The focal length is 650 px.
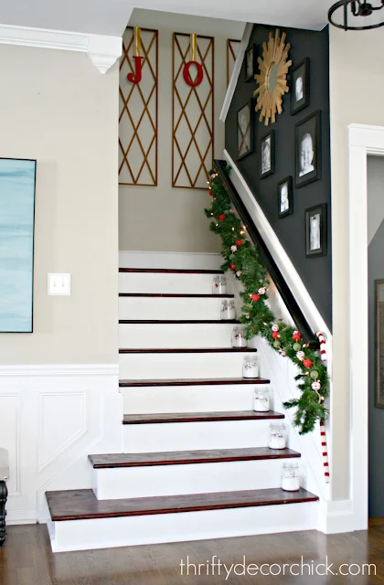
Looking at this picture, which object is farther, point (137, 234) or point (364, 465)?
point (137, 234)

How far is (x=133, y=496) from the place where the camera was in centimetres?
330

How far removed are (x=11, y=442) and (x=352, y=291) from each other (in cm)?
195

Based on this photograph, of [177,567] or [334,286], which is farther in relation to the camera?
[334,286]

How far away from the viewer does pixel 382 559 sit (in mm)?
2906

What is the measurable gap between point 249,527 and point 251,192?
2275mm

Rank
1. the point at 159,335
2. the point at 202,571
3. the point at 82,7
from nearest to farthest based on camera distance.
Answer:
the point at 202,571
the point at 82,7
the point at 159,335

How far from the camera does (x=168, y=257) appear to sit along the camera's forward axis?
555 cm

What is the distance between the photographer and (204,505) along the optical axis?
125 inches

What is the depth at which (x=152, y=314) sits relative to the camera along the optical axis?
4.41m

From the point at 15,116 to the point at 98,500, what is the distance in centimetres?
207

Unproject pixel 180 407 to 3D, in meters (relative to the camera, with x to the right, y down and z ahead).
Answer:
(-0.07, 0.67, 3.82)

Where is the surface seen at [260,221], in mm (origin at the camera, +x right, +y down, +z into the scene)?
(449, -468, 4301)

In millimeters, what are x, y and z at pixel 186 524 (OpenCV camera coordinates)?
(-24, 1113, 3131)

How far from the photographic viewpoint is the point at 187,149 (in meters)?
5.72

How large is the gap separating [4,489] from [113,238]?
4.73ft

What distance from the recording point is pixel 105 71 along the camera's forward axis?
3658 mm

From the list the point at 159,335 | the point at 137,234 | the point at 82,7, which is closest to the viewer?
the point at 82,7

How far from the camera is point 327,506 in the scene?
3.29 meters

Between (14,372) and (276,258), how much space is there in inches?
66.9

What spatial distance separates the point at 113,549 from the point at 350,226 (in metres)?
1.98

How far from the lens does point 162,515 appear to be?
3102 mm

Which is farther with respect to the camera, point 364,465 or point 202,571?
point 364,465
